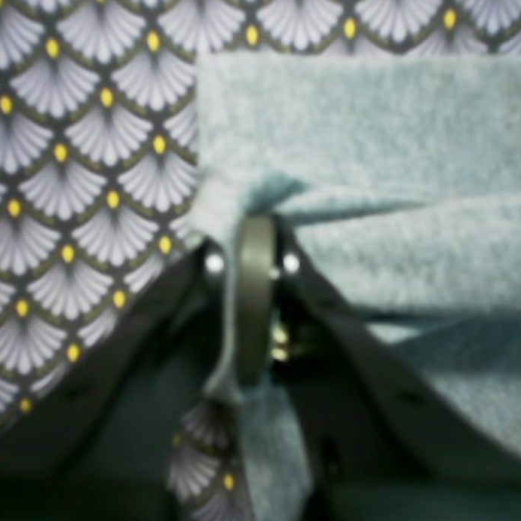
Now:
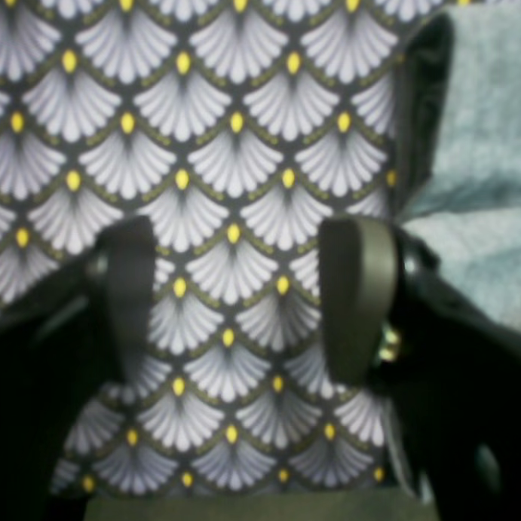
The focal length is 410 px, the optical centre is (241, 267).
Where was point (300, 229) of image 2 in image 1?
[129, 245]
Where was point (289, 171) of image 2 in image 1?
[113, 193]
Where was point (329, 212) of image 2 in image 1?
[155, 227]
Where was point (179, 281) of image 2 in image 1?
[21, 302]
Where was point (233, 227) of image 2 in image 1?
[67, 248]
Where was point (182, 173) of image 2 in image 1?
[13, 201]
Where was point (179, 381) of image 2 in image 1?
hidden
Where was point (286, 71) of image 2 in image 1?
[100, 104]
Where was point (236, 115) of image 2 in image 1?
[58, 147]
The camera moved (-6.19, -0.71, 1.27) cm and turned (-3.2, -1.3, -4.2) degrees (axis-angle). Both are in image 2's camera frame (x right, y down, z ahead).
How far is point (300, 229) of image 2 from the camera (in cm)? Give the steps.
Match in image 1: (129, 245)
Lens distortion: small
With the camera's turn undone = (129, 245) rotated by (3.2, 1.3, 4.2) degrees = (141, 214)
Parallax in x = 141 - 300 = -159 px
Pixels from centre = 141 - 241 = -100 px
Depth = (focal length * move right - pixels from centre * move ahead) / parallax = (410 * (-6.19) - (-100) * 1.27) / (-159) = (-2537.9 - (-127)) / (-159) = -2410.9 / (-159) = 15.2 cm
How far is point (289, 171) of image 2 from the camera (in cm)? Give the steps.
Match in image 1: (113, 193)
Lens distortion: small
With the camera's turn undone = (113, 193) rotated by (3.2, 1.3, 4.2) degrees = (128, 161)
Parallax in x = 128 - 289 = -161 px
Pixels from centre = 128 - 241 = -113 px
Depth = (focal length * move right - pixels from centre * move ahead) / parallax = (410 * (-6.19) - (-113) * 1.27) / (-161) = (-2537.9 - (-143.51)) / (-161) = -2394.39 / (-161) = 14.9 cm
